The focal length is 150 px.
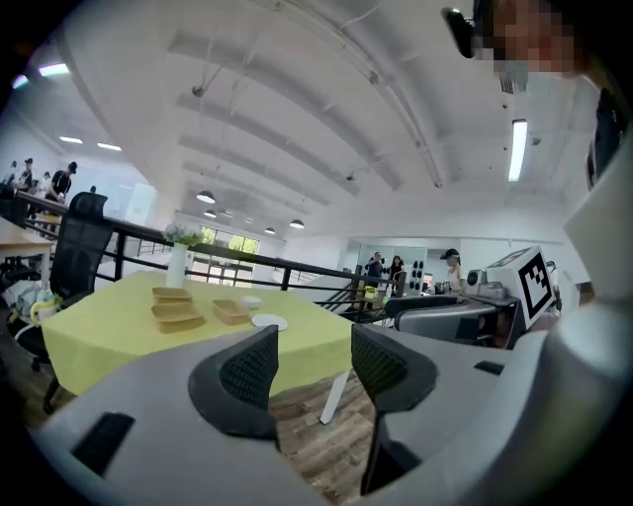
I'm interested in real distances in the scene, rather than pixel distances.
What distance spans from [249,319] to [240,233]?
23.181ft

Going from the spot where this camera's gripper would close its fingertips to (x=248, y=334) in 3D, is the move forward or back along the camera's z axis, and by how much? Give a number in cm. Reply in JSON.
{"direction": "back", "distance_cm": 3.9}

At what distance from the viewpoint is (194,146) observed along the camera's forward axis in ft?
9.640

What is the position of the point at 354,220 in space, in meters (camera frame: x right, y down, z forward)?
(1.245, -1.089, 4.868)

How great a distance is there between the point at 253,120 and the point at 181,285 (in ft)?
12.503

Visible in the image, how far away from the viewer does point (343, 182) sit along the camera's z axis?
437.3cm

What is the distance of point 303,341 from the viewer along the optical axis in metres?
0.499

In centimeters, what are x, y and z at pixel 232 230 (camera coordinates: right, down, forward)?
(-399.4, -106.5, 647.2)

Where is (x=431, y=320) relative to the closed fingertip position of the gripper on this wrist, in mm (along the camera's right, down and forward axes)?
(99, 10, 3)

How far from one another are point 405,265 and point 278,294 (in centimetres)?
518.1

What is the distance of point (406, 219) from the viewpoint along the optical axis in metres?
3.563

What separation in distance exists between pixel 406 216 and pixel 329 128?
2843 mm

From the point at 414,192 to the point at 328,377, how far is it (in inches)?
179.63

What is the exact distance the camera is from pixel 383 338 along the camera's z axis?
0.228 feet

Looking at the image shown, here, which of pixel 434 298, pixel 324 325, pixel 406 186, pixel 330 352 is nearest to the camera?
pixel 434 298

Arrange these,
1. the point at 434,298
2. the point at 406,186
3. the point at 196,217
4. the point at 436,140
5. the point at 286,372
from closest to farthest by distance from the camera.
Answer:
the point at 434,298 → the point at 286,372 → the point at 436,140 → the point at 406,186 → the point at 196,217

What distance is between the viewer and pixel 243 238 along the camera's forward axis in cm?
656.4

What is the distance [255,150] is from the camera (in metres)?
3.503

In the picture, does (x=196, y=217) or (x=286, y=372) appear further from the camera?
(x=196, y=217)

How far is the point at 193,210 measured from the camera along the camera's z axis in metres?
5.075

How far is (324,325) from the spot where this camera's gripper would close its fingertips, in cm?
66.2

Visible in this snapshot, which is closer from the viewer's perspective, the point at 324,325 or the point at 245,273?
the point at 324,325

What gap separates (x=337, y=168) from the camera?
387.4 cm

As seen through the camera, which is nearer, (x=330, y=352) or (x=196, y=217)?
(x=330, y=352)

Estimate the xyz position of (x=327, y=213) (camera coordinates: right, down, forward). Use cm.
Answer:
(41.7, -158.2, 586.8)

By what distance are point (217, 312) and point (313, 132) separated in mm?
3689

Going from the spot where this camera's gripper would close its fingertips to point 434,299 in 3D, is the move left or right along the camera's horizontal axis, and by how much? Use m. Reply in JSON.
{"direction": "right", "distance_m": 0.137}
